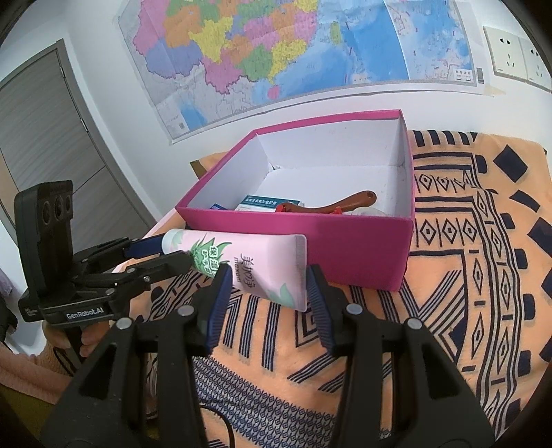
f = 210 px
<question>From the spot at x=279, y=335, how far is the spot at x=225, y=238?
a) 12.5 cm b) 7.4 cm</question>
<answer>a</answer>
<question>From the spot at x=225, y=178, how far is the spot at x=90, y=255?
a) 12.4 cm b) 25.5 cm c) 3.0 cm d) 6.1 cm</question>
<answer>b</answer>
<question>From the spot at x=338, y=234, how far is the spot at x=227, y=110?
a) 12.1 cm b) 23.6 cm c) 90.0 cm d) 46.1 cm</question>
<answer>d</answer>
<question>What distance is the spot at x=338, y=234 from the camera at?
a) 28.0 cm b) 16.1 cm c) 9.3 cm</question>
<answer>b</answer>
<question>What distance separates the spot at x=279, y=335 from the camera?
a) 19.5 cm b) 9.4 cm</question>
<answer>a</answer>
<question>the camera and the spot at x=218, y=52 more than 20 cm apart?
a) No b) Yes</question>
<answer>b</answer>
